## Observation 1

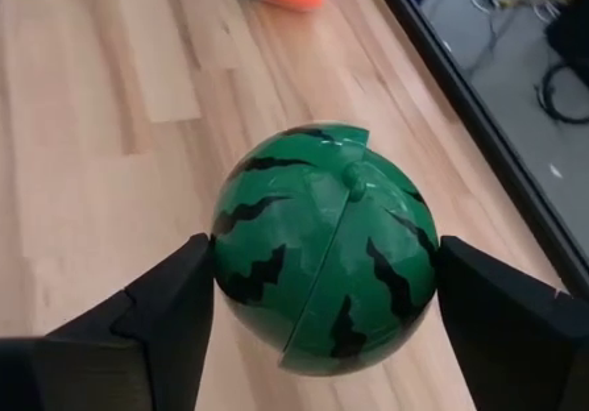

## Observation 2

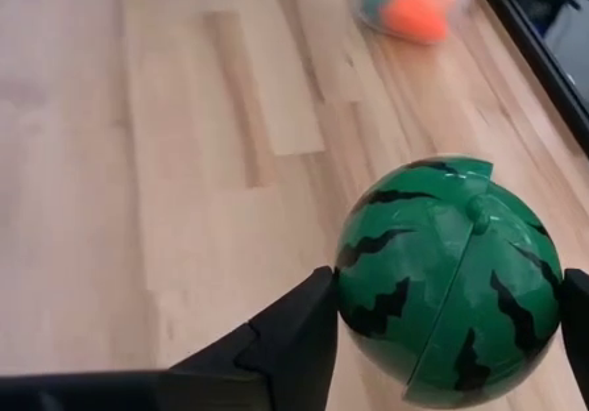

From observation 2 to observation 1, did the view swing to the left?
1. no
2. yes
1
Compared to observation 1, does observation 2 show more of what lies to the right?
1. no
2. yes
1
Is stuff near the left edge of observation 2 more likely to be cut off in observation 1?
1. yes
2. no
1
